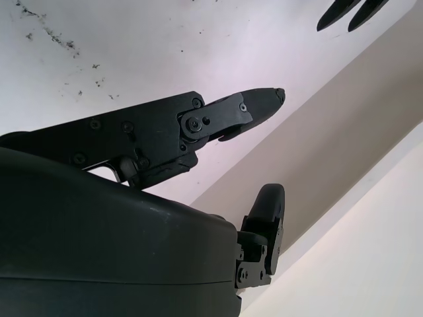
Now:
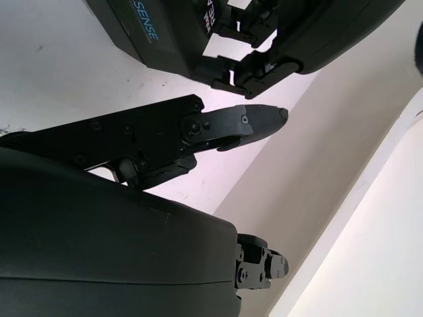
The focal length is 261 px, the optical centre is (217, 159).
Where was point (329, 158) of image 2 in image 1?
[339, 153]
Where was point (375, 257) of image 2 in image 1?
[362, 254]
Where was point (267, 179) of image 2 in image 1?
[274, 160]
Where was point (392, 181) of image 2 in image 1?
[396, 186]
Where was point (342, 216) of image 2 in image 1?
[340, 209]
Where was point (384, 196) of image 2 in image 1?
[385, 199]
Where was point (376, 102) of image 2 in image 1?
[399, 107]
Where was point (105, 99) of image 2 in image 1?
[145, 33]
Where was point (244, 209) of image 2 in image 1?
[246, 184]
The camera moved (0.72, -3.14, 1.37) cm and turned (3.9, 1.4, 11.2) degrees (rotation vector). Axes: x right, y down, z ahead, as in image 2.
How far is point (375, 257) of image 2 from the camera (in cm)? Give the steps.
Same point in image 1: (362, 254)
Lens distortion: small
With the camera's turn undone = (362, 254) rotated by (-3.9, -1.4, -11.2) degrees = (375, 243)
Disparity in y = 243 - 257 = -14 px
Pixels from centre = 243 - 159 = 84 px
Depth = (focal length × move down - pixels from centre × move ahead) / disparity = (261 × (-3.14) - 84 × 1.37) / (-14) = (-819.54 - 115.08) / (-14) = -934.62 / (-14) = 66.8 cm
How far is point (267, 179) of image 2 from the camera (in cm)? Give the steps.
Same point in image 1: (274, 160)
Lens distortion: small
With the camera's turn undone = (274, 160) rotated by (-3.9, -1.4, -11.2) degrees = (268, 167)
Disparity in y = 167 - 179 = -12 px
Pixels from centre = 167 - 159 = 8 px
Depth = (focal length × move down - pixels from centre × move ahead) / disparity = (261 × (-3.14) - 8 × 1.37) / (-12) = (-819.54 - 10.96) / (-12) = -830.5 / (-12) = 69.2 cm
